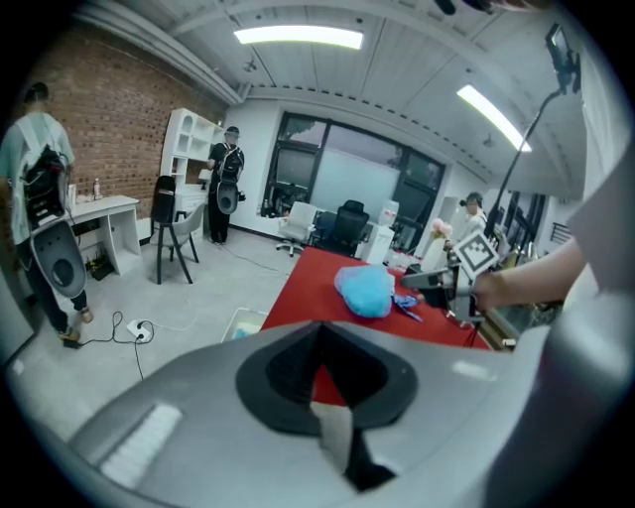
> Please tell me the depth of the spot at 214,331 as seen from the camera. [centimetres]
90.7 centimetres
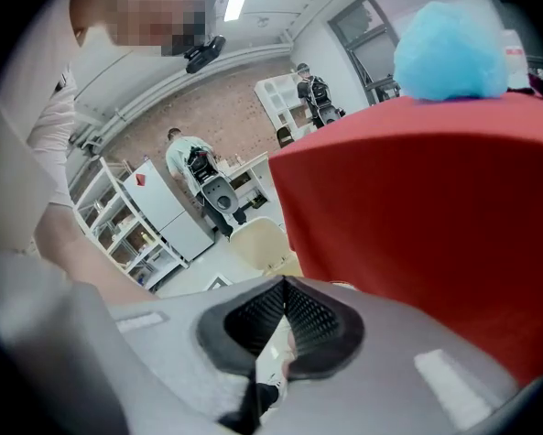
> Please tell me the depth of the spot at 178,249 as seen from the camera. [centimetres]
185.7 centimetres
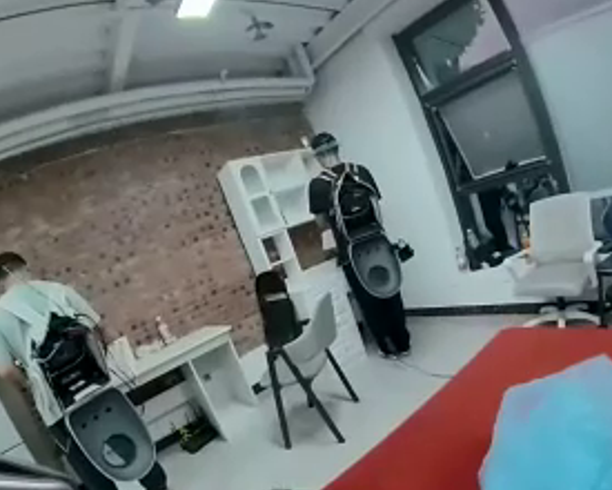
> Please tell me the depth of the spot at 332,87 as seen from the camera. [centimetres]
338.1 centimetres
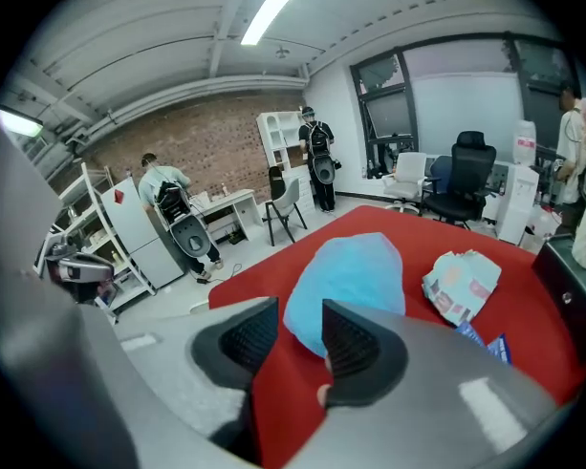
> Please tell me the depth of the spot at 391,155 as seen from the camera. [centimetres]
211.3 centimetres
